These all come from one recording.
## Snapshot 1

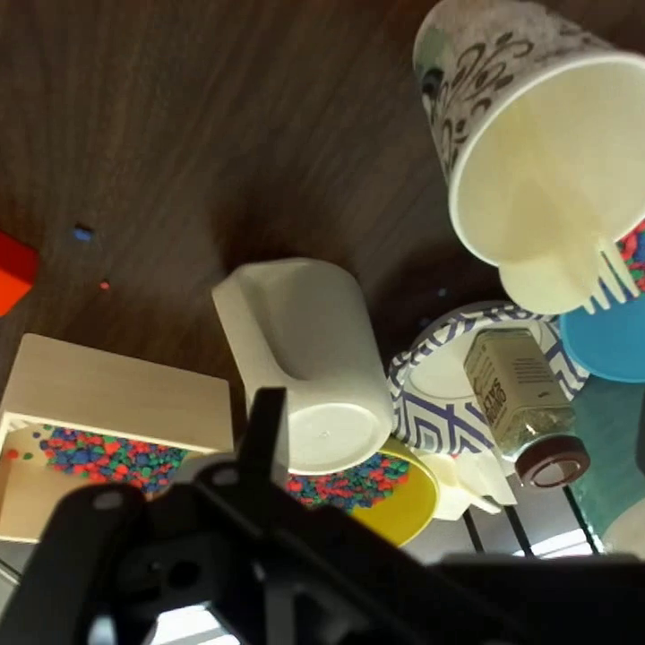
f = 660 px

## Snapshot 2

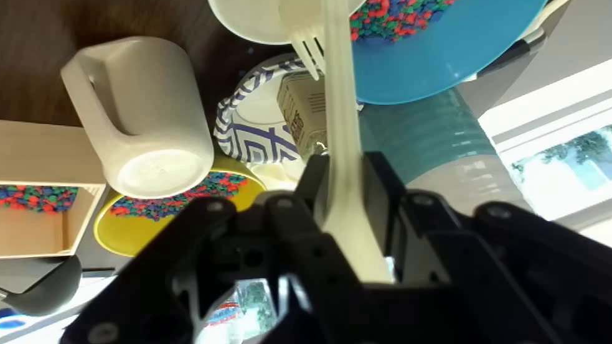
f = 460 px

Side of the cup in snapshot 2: left.
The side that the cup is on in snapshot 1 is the right.
